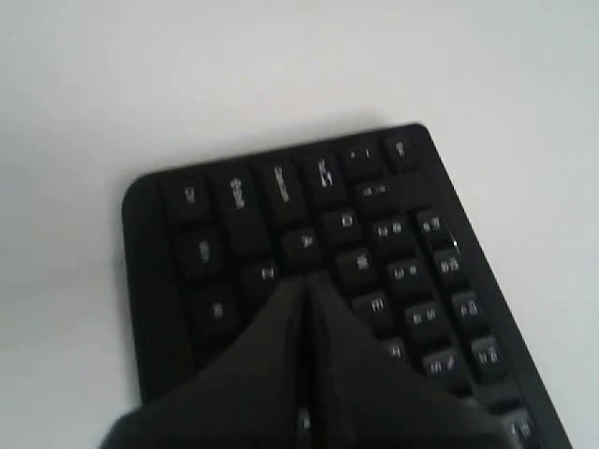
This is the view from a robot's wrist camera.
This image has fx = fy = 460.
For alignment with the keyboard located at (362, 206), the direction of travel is right.
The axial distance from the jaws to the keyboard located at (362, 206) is 8.1 cm.
